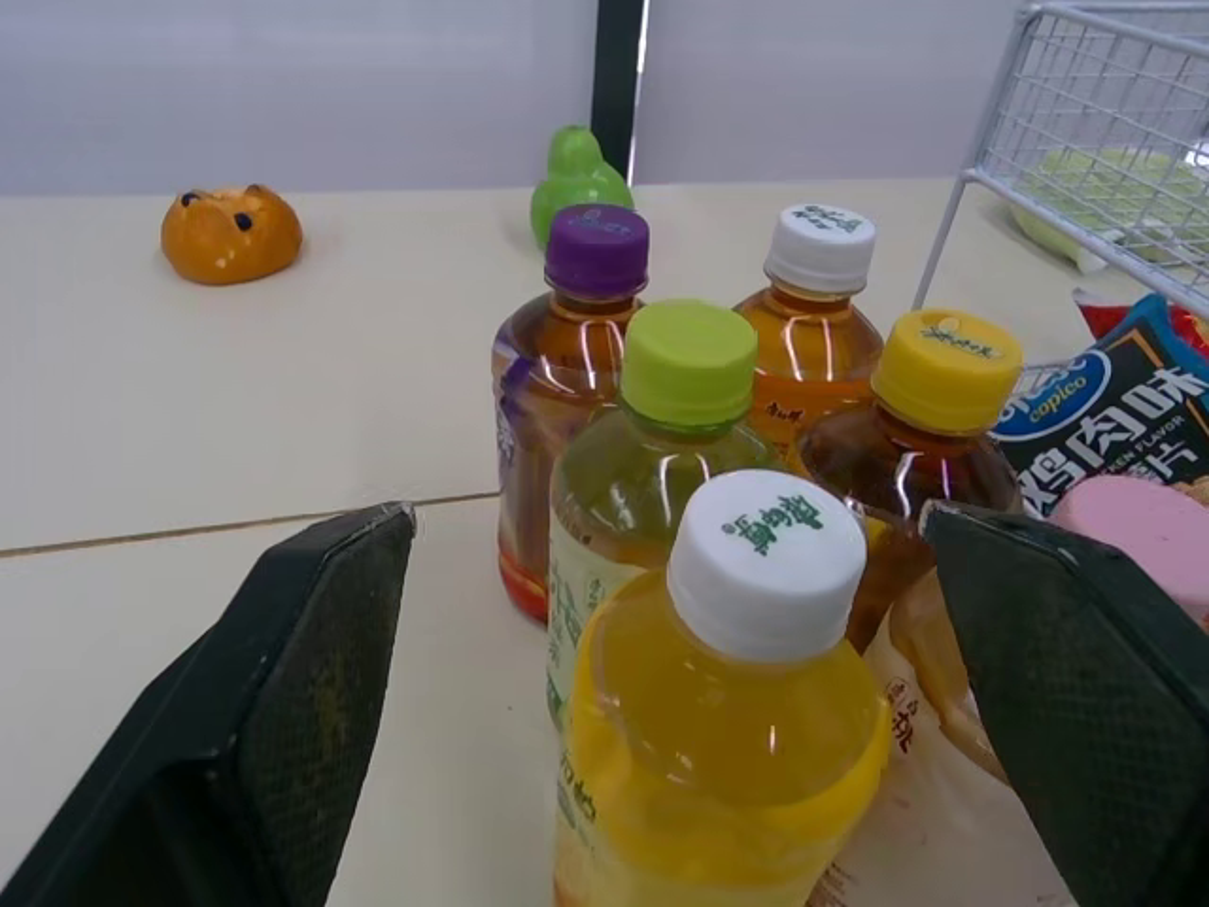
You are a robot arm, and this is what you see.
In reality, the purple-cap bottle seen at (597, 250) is 29 millimeters wide.
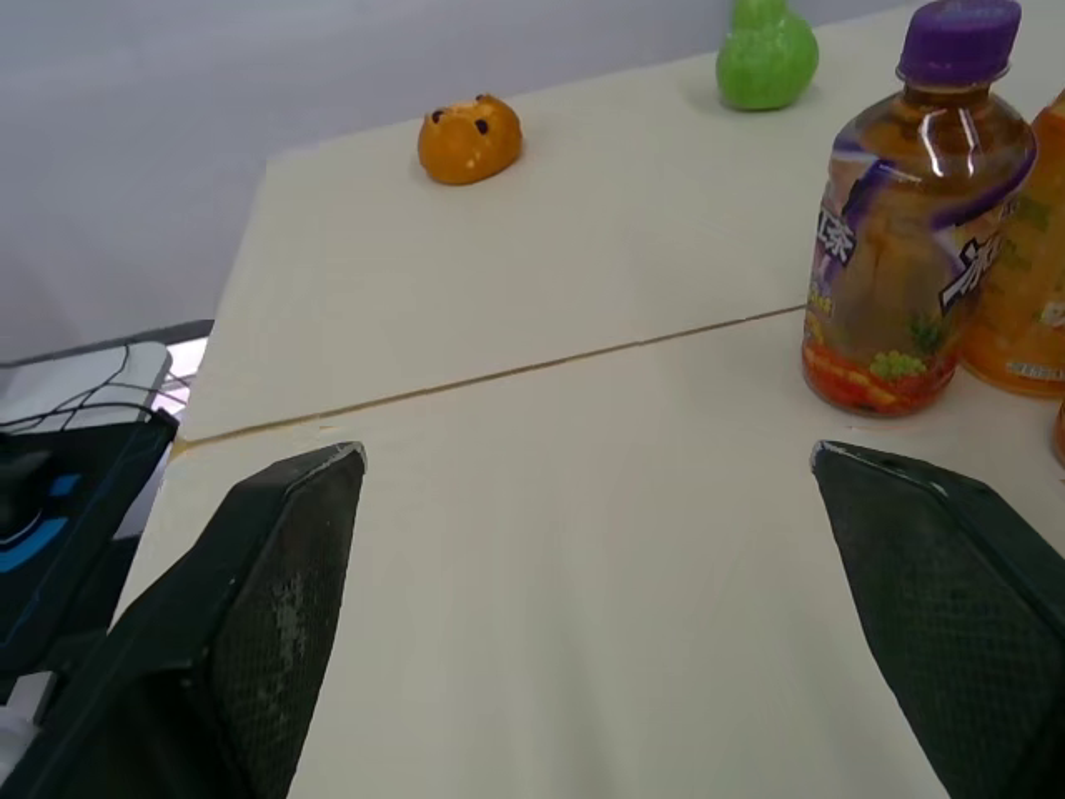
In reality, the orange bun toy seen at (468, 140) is 81 millimeters wide.
